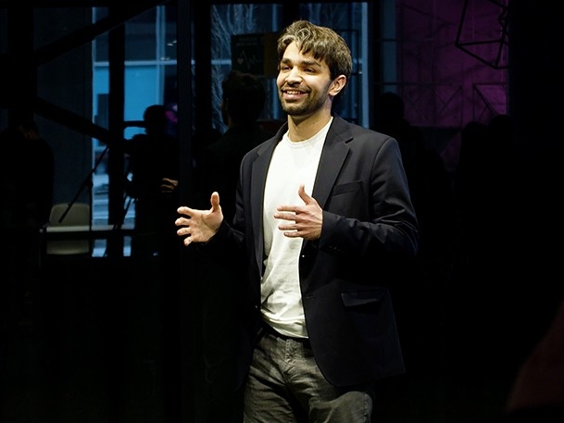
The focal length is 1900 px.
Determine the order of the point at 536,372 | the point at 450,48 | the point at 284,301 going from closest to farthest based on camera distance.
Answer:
the point at 536,372 → the point at 284,301 → the point at 450,48

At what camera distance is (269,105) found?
764 centimetres

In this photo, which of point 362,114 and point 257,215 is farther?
point 362,114

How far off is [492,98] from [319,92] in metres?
2.72

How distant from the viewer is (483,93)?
750cm

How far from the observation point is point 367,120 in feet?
25.0

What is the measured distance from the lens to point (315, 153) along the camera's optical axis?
494 cm

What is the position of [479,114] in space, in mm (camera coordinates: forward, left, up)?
(7512, -779, 384)

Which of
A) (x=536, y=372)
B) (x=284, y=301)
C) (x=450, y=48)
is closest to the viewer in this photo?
(x=536, y=372)

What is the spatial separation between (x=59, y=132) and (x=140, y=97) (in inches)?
15.5

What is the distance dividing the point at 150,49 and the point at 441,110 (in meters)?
1.28

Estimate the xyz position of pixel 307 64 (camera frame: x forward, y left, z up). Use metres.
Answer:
(4.93, -0.07, 0.38)

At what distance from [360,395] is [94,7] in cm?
369

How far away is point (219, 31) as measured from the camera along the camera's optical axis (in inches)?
304

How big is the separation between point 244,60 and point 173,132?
0.50 metres

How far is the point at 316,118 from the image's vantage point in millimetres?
4977

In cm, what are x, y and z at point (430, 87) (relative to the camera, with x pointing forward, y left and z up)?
(753, -59, 49)

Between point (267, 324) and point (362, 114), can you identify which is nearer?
point (267, 324)

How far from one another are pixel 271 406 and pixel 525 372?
3950 mm

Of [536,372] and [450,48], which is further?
[450,48]

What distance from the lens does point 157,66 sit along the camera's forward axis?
7977 mm

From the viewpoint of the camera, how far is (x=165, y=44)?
793cm

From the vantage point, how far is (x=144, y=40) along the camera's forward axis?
8000 mm
